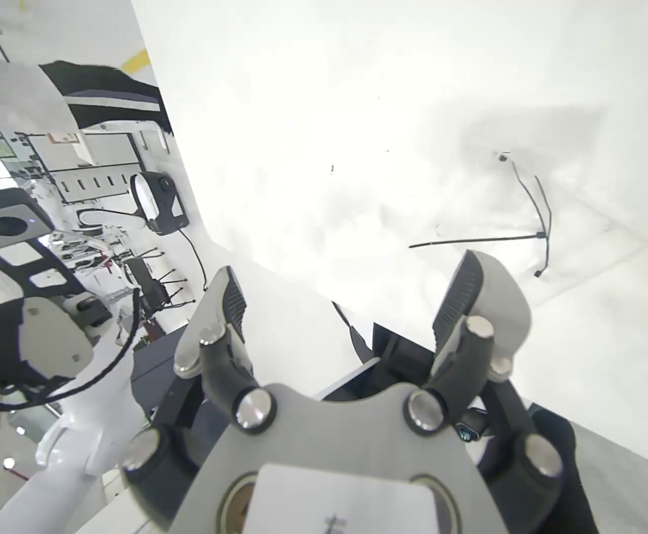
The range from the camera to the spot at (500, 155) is 16.9 centimetres.
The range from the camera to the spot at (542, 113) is 14.8 centimetres.
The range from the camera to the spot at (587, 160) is 14.3 centimetres.
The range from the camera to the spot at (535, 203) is 16.7 centimetres.
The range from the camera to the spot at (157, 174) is 236.0 centimetres.
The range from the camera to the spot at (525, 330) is 7.2 centimetres.
